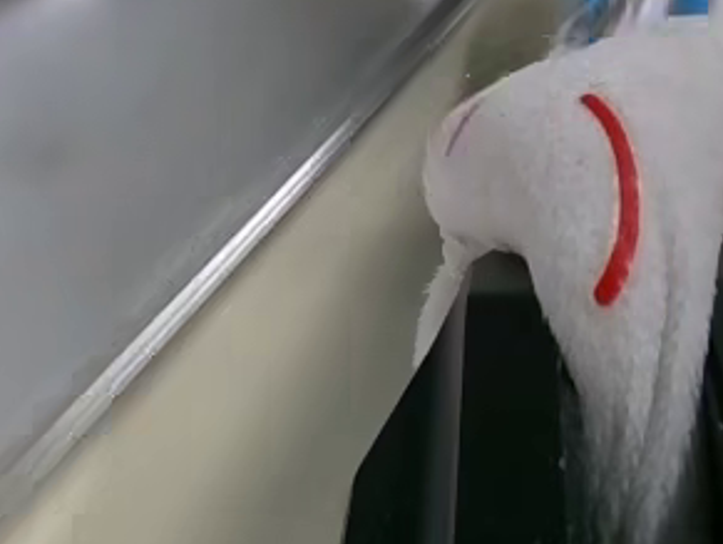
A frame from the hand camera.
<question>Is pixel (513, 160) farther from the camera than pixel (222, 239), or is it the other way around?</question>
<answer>Pixel (222, 239)</answer>
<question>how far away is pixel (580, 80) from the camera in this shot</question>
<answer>79 mm</answer>
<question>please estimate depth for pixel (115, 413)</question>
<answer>221 mm</answer>
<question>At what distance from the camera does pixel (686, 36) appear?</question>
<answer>88 mm</answer>
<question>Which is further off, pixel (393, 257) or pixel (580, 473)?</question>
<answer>Pixel (393, 257)</answer>
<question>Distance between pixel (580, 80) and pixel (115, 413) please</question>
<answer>165 mm</answer>
